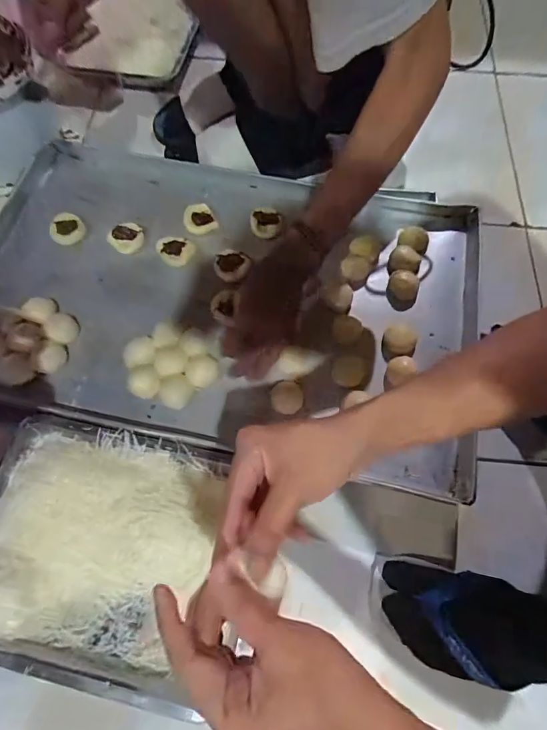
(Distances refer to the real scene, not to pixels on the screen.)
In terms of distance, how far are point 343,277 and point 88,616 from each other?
532 mm

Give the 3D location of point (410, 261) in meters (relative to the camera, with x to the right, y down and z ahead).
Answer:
(0.199, -0.151, 0.600)

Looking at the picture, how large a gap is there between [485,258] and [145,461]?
24.15 inches

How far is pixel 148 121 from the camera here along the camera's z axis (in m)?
0.837

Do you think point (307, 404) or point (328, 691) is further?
point (307, 404)

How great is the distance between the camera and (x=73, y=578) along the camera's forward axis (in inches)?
18.72

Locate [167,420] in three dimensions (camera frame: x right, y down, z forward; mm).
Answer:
(-137, 71, 534)

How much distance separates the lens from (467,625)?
0.433 metres

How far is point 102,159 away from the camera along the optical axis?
0.697 metres

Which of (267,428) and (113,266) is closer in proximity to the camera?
(267,428)

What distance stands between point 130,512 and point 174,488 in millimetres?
54

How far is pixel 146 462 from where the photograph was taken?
50.5 cm

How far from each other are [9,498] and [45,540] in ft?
0.213

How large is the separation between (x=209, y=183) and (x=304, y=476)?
0.555 meters

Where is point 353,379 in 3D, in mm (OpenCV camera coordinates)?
(106, 19, 552)

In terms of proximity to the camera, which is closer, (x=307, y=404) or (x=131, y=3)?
(x=307, y=404)

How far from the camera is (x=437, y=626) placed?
1.444ft

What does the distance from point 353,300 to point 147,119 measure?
0.592 metres

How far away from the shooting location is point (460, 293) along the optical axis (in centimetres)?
59.8

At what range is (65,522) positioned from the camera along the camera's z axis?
47.5 centimetres

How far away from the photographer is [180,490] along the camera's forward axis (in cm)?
49.1

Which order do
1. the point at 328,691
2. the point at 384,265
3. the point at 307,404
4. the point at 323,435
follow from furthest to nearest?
the point at 384,265 > the point at 307,404 > the point at 323,435 > the point at 328,691

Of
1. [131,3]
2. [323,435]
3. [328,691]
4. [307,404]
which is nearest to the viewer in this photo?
[328,691]
